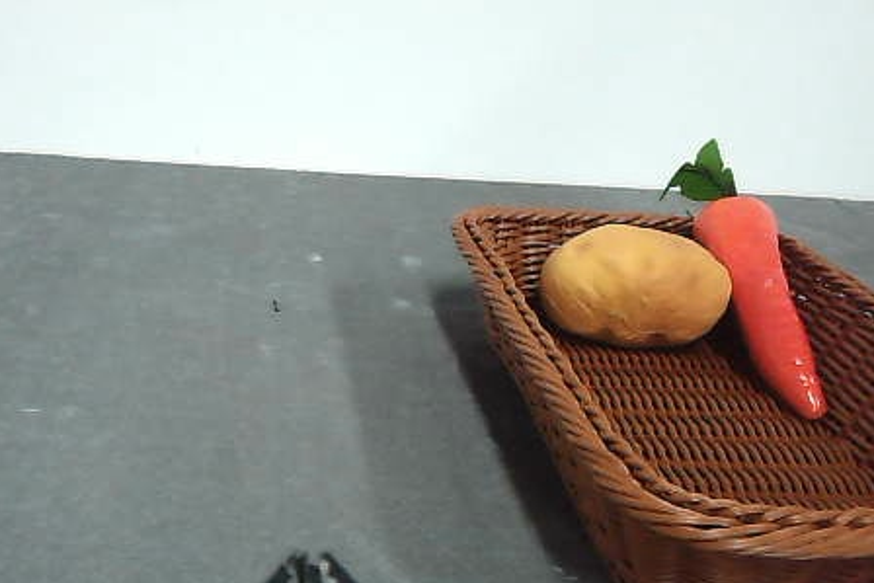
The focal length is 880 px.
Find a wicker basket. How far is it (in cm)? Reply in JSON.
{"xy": [728, 509], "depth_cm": 25.9}
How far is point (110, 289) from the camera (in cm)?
51.1
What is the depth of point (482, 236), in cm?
45.7
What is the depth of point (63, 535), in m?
0.324
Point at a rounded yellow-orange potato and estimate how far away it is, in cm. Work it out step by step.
Pixel: (623, 285)
Endpoints: (543, 269), (727, 305)
Apparent span = √((727 − 543)² + (305 − 269)²) = 187 px
Real span ≈ 9.1 cm
Depth = focal length × real span / apparent span = 880 × 9.1 / 187 = 42.8 cm
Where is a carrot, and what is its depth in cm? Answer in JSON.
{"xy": [736, 227], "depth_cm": 46.8}
